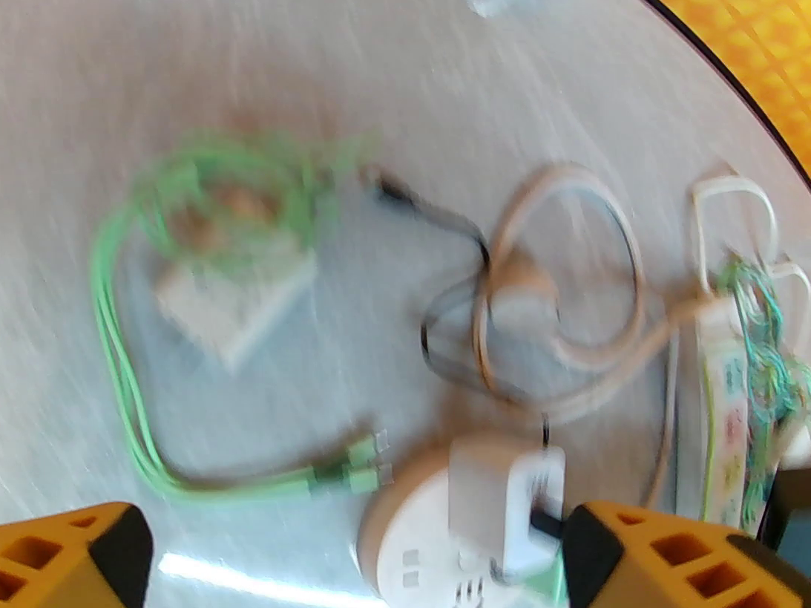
To approach the white power strip @ [727, 419] from the side away from the round white socket @ [421, 551], do I come in from the left or right, in the camera view?
Answer: right
To extend this photo's scene beyond the gripper, continuing away from the white power strip @ [727, 419], should I add canvas on the right or left edge?
Answer: left
If the items were listed from top to bottom as they appear in the image, would the white power strip @ [727, 419] come after the round white socket @ [421, 551]?
Answer: no
